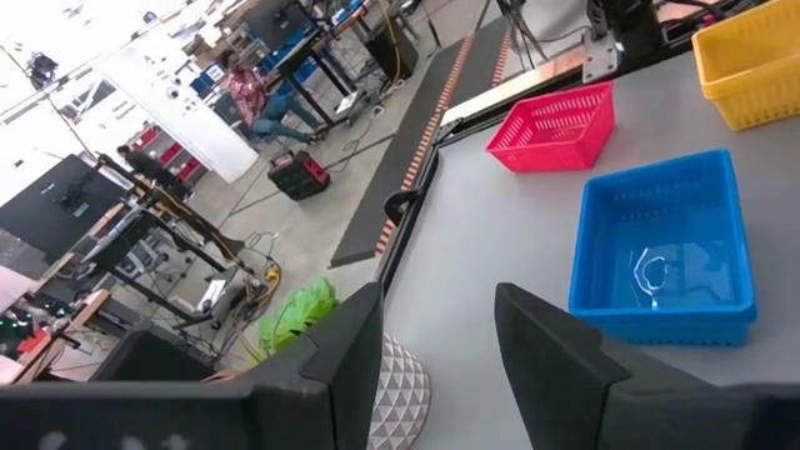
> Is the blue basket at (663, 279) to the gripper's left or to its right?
right
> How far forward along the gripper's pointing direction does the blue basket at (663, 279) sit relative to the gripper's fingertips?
roughly 22.7 centimeters
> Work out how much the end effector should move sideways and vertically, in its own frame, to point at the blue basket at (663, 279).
22.1 centimeters to the right, 11.0 centimeters down
